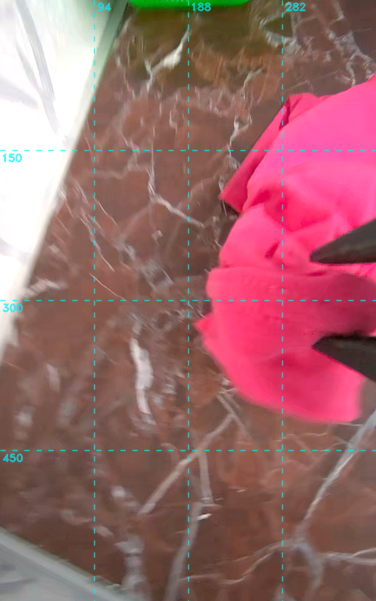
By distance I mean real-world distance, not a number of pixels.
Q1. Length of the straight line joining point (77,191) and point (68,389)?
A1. 27.8 centimeters

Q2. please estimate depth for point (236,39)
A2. 40.5 centimeters

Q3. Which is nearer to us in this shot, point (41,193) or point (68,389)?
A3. point (68,389)

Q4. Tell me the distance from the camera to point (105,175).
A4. 39.5 centimeters

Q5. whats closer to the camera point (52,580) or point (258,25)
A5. point (52,580)

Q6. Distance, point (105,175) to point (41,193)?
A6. 10.8 centimeters

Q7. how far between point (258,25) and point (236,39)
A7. 3.4 centimeters

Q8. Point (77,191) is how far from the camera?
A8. 39.7 centimeters

